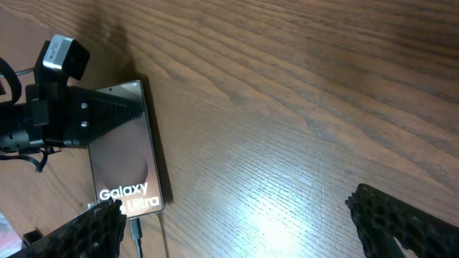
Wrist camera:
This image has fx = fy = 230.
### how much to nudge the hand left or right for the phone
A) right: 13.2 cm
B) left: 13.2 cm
B

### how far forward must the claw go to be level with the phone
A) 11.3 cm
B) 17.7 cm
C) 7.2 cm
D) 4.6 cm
B

